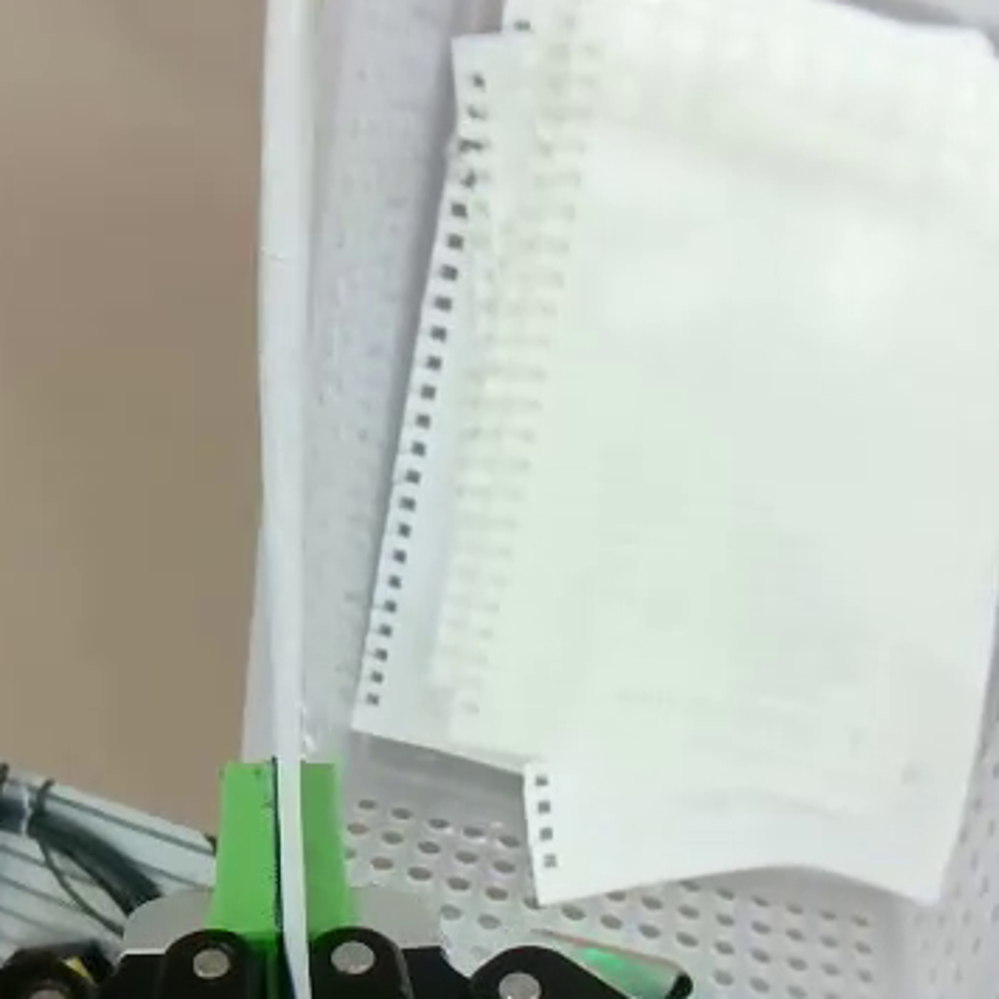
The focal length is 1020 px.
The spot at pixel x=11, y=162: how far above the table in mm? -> 0 millimeters
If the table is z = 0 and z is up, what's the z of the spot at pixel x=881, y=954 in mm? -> 27 millimeters
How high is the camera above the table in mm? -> 269 millimeters
